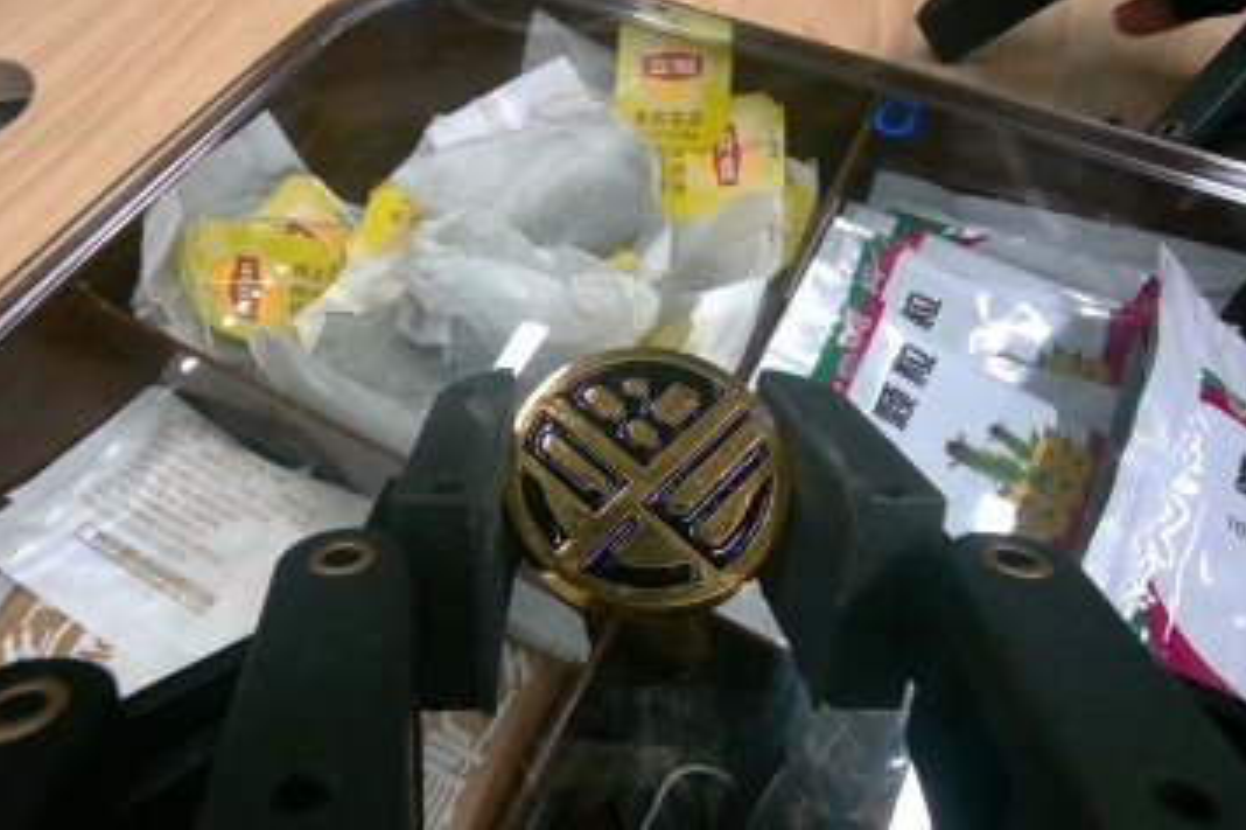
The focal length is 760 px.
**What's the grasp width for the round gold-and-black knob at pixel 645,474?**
About 2.9 cm

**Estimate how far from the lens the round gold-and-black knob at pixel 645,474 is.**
About 7.8 cm

